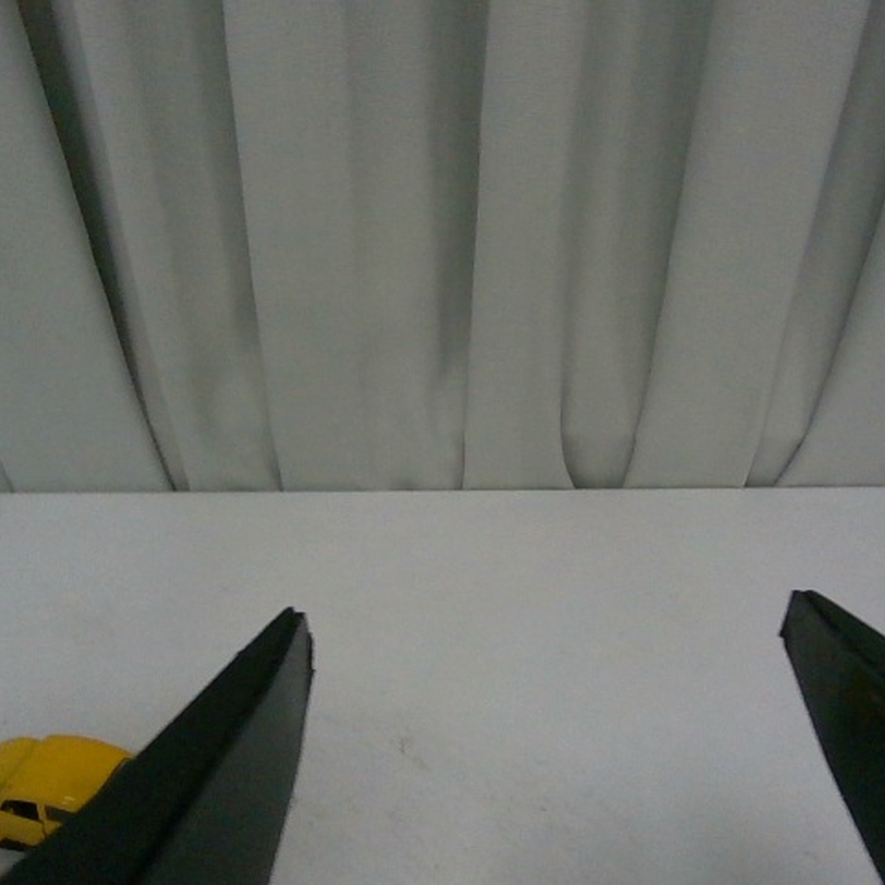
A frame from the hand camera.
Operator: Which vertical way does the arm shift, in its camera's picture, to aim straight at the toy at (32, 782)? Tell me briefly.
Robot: The answer is down.
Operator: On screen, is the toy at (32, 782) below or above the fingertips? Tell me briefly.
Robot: In the 2D image, the toy at (32, 782) is below the fingertips.
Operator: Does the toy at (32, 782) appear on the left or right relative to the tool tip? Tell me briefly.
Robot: Left!
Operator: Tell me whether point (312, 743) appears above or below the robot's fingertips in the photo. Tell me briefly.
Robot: In the photo, point (312, 743) is below the robot's fingertips.
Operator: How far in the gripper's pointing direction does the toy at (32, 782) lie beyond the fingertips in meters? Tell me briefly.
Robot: 0.126 metres forward.
